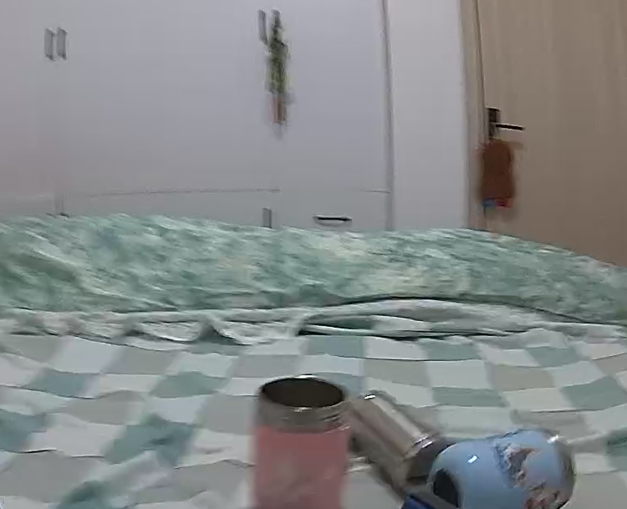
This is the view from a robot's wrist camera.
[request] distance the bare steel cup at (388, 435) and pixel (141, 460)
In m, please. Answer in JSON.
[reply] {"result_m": 0.24}
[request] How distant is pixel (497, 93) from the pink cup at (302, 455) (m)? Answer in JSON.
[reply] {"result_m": 2.09}
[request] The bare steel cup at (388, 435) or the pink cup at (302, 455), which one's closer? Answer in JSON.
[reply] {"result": "pink cup"}
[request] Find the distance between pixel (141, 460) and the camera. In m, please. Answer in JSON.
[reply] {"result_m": 0.56}
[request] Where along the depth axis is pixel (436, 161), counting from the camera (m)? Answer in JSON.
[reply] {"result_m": 2.28}
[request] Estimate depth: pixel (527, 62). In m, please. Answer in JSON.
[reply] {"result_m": 2.25}
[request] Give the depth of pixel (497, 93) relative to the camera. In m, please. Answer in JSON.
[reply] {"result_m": 2.26}
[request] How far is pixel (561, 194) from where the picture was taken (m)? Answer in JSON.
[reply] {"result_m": 2.30}
